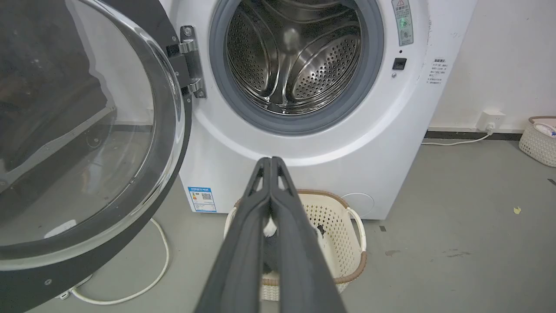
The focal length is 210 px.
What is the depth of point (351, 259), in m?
0.464
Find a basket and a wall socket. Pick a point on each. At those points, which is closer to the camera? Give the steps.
Basket: at (329, 211), depth ≈ 57.8 cm
Wall socket: at (491, 116), depth ≈ 94.6 cm
Comparison: 57.8 < 94.6
Answer: basket
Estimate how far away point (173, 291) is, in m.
0.514
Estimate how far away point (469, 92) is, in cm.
92.2
